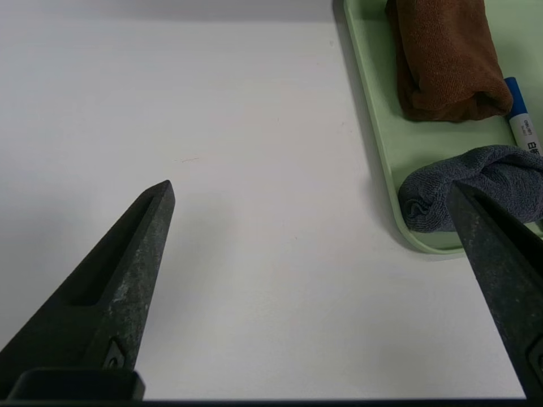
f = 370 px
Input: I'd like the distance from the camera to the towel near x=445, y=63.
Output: ~27.2 centimetres.
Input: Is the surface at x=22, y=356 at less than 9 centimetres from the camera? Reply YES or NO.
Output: YES.
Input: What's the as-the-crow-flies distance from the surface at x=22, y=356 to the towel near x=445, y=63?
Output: ~30.3 centimetres.
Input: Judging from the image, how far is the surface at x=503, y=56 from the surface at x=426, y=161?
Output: ~15.8 centimetres.
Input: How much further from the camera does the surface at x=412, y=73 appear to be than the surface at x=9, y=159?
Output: ~4.7 centimetres.
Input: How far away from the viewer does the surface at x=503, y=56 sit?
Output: ~35.3 centimetres.
